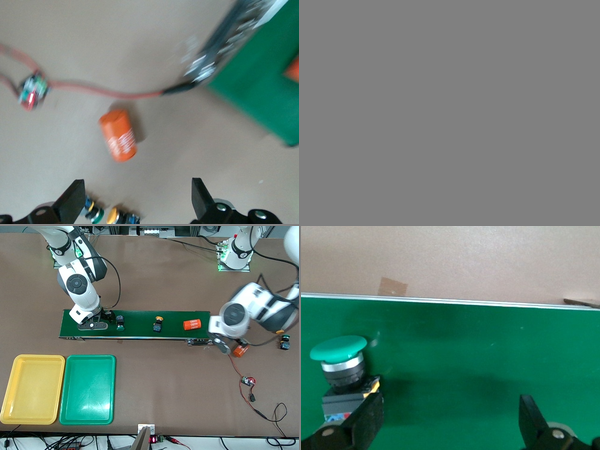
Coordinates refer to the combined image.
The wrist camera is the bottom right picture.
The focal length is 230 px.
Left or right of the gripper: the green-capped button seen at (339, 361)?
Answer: left
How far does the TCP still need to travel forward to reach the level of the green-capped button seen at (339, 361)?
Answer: around 0.010 meters
